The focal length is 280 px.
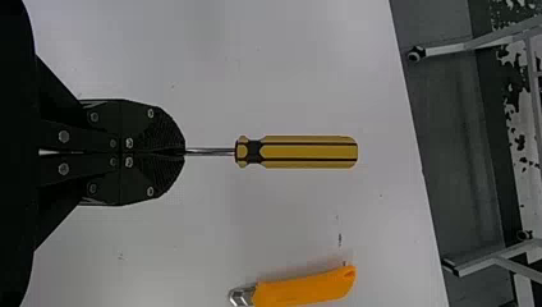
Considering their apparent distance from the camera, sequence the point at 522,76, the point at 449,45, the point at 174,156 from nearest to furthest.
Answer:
the point at 174,156, the point at 449,45, the point at 522,76

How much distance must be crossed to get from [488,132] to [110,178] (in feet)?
5.382

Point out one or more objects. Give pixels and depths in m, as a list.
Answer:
- screwdriver (306, 152): 0.171 m

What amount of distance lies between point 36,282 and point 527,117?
6.202 feet

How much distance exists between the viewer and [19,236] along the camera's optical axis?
0.085 metres

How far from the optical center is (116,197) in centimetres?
13.9

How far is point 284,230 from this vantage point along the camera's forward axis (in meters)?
0.332

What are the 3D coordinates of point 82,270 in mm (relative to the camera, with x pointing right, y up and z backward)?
(-197, -123, -286)

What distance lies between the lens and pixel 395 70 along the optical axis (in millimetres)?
354

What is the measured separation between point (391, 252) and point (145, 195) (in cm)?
33.1

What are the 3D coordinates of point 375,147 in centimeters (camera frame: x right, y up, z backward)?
(13.2, 0.6, -35.3)

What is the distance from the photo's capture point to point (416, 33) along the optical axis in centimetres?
120.3

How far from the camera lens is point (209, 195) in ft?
1.022

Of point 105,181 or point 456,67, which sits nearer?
point 105,181

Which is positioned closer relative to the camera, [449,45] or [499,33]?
[499,33]

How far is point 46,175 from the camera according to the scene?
9.9 centimetres

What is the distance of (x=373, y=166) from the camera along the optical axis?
354 millimetres

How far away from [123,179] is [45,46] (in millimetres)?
226
